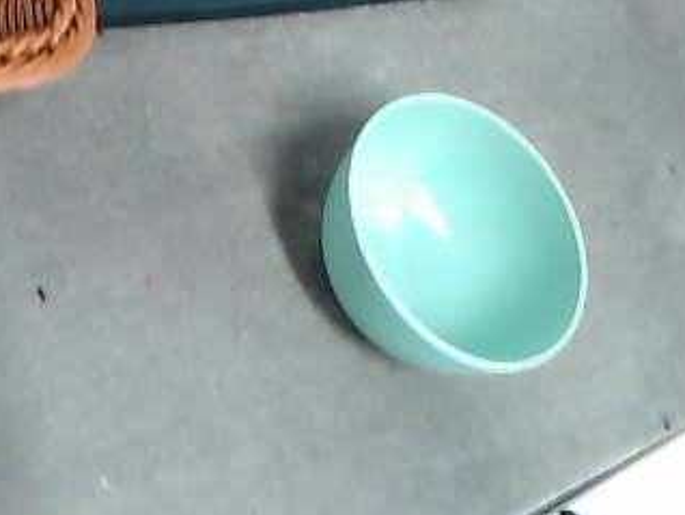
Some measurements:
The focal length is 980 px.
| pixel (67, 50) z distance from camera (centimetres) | 32.0 |
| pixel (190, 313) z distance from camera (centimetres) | 37.9 |
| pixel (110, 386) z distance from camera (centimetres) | 34.8 |
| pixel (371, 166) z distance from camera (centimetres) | 44.4 |
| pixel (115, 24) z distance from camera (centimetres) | 41.1 |
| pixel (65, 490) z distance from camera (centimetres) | 32.5 |
